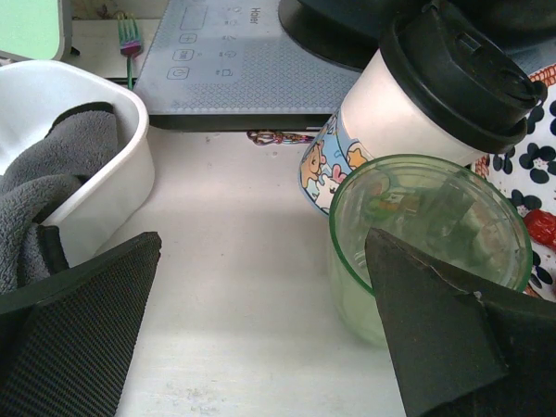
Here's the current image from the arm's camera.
**Question:** To line up with the white tub @ (13, 102), should the gripper head left or head right?
**Answer:** Left

**Question:** For the grey cloth @ (9, 250) to reach the white tub @ (13, 102), which depth direction relative to the camera is needed: farther or closer?
**Answer:** Farther

**Question:** Which side of the grey cloth @ (9, 250) are the jaws on in the picture, left or right?
**Answer:** Right

